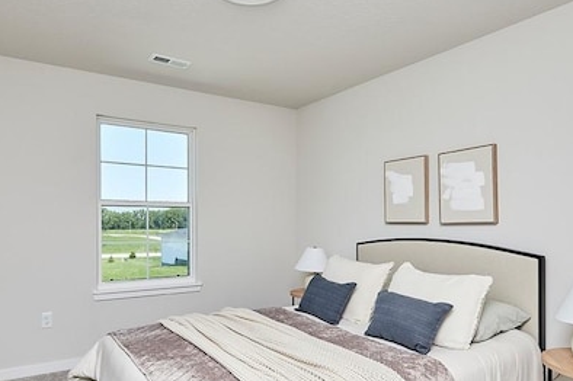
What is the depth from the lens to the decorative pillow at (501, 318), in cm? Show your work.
Opposite edges: (479, 319), (529, 319)
True size across the line of sight ≈ 29.4 cm
Apparent size = 529 - 479 = 50 px
Focal length ≈ 430 px
Distance from the camera = focal length × true size / apparent size = 430 × 29.4 / 50 = 252.8 cm
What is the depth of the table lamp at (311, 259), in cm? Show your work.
Opposite edges: (296, 262), (327, 262)
True size across the line of sight ≈ 28.3 cm
Apparent size = 327 - 296 = 31 px
Distance from the camera = focal length × true size / apparent size = 430 × 28.3 / 31 = 392.5 cm
